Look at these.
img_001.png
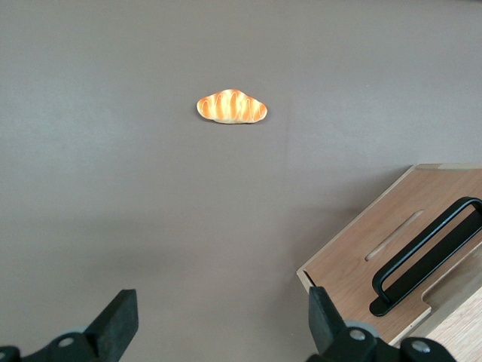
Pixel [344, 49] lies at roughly fifty-eight centimetres from the camera.
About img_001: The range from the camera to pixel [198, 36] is fifty-seven centimetres.
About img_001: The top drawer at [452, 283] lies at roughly thirty-one centimetres from the camera.
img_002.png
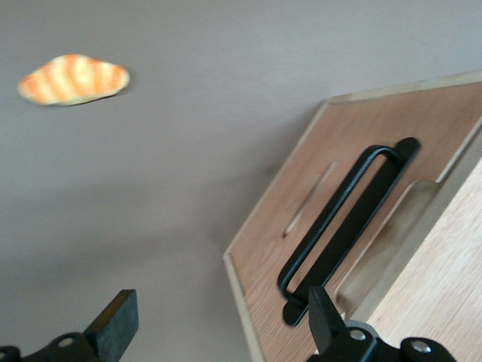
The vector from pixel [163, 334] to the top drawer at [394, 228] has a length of forty-six centimetres.
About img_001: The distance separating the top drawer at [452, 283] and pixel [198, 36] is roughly fifty-seven centimetres.
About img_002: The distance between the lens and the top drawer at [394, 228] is twenty-four centimetres.
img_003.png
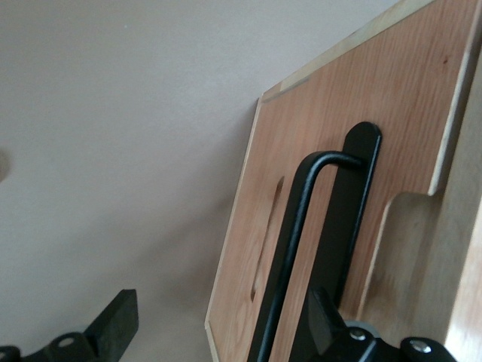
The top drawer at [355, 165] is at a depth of sixteen centimetres.
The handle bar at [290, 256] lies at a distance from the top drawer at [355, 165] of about six centimetres.
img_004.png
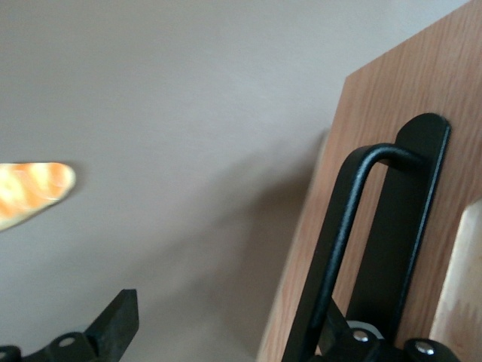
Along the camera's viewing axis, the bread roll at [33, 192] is thirty centimetres out.
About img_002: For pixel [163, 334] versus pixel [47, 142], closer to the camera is pixel [47, 142].
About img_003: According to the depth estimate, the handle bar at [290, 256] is sixteen centimetres from the camera.
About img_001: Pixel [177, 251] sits fifty-nine centimetres from the camera.
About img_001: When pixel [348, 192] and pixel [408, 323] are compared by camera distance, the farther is pixel [348, 192].
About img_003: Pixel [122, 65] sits thirty-six centimetres from the camera.
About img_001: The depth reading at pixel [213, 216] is fifty-nine centimetres.
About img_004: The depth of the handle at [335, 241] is twelve centimetres.
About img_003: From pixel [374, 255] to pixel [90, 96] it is thirty-six centimetres.
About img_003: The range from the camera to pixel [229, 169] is forty centimetres.
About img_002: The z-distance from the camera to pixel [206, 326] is fifty-four centimetres.
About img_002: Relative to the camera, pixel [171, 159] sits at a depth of forty-seven centimetres.
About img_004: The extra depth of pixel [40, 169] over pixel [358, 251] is fourteen centimetres.
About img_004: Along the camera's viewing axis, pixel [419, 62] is seventeen centimetres out.
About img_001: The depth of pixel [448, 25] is fifty-nine centimetres.
